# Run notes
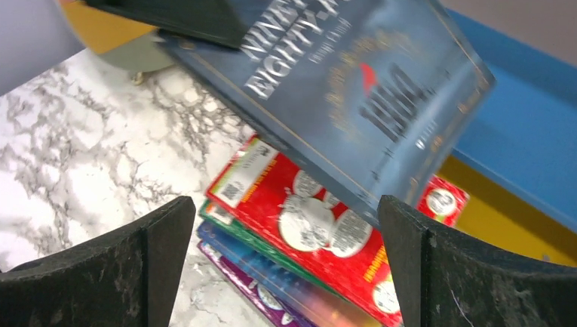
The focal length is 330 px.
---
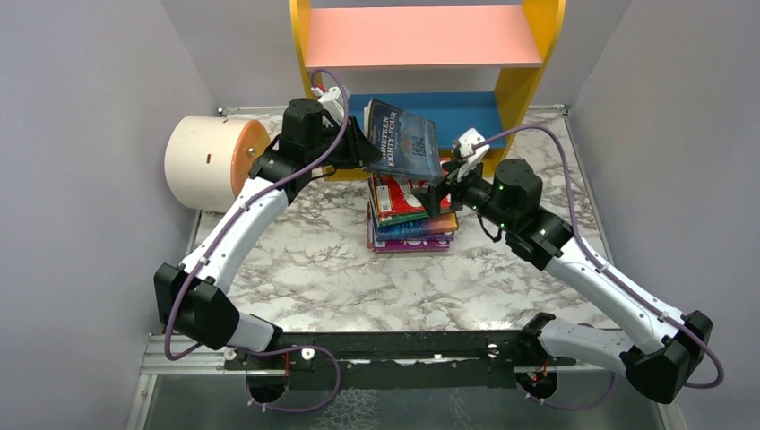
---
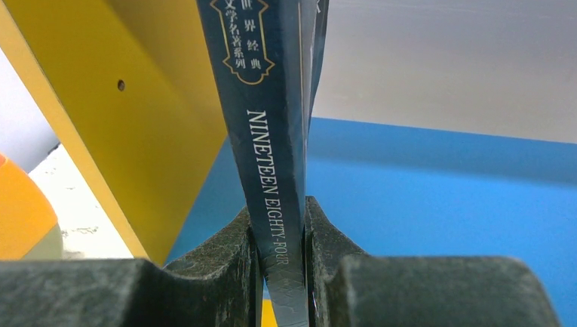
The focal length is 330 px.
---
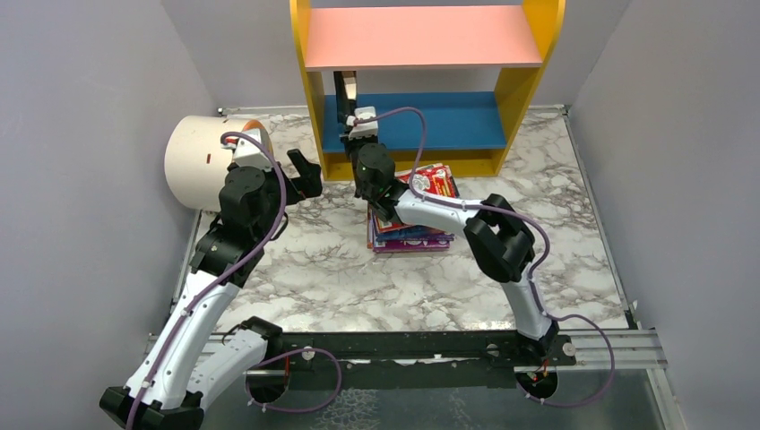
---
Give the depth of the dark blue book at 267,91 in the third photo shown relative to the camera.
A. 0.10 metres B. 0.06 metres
B. 0.06 metres
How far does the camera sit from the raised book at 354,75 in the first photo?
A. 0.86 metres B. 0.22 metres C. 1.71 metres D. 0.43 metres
B. 0.22 metres
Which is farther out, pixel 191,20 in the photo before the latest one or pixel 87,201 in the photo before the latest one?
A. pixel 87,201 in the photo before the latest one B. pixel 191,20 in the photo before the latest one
A. pixel 87,201 in the photo before the latest one
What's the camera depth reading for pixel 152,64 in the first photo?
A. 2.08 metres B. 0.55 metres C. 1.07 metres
B. 0.55 metres
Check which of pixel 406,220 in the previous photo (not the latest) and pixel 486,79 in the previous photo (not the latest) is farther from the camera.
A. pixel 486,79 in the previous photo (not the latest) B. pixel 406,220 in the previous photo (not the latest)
A. pixel 486,79 in the previous photo (not the latest)
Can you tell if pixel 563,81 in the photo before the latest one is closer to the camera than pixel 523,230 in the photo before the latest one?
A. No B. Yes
A. No
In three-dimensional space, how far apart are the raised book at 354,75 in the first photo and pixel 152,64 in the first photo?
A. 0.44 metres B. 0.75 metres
A. 0.44 metres
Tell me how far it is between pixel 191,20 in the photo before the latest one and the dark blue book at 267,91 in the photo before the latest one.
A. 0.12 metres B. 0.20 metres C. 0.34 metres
B. 0.20 metres
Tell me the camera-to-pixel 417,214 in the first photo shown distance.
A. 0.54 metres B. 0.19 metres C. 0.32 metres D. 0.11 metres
D. 0.11 metres
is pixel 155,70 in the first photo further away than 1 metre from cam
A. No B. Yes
A. No
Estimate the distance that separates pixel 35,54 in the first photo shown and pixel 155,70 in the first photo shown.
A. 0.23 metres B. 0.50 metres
A. 0.23 metres
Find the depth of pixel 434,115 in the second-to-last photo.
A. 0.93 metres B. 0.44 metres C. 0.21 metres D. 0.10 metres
B. 0.44 metres
